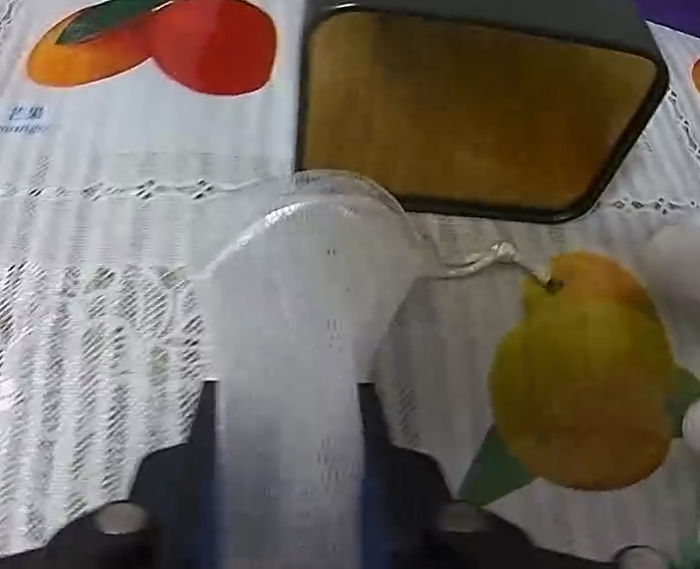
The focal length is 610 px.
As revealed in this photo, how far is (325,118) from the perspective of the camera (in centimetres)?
13.1

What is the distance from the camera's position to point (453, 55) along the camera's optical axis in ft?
0.373

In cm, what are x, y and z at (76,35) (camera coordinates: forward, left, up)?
(17.9, 9.1, 8.4)

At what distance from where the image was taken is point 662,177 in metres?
0.178

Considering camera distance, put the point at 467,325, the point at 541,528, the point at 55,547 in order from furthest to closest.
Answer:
the point at 467,325, the point at 541,528, the point at 55,547

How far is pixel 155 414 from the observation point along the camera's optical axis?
12.4 centimetres

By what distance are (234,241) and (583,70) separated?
83mm

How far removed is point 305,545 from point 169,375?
0.050 meters

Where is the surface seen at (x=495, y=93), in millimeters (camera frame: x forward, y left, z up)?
(122, -31, 40)

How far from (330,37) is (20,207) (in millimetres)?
94

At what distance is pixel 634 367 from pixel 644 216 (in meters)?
0.051

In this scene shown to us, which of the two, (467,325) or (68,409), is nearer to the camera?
(68,409)

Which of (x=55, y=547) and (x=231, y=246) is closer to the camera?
(x=55, y=547)

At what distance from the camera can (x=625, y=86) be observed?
0.117 m

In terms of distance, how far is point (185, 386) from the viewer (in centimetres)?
12.8

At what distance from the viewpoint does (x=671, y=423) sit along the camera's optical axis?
5.39 inches

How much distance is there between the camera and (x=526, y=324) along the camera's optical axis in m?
0.146

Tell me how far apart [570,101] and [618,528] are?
0.095 metres

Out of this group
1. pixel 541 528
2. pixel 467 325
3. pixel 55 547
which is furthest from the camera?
pixel 467 325

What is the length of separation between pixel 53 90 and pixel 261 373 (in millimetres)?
118

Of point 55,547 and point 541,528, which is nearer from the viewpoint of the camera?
point 55,547

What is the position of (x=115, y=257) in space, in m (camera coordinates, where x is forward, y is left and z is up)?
(0.141, 0.057, 0.006)

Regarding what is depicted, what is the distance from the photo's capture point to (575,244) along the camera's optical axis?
0.526ft
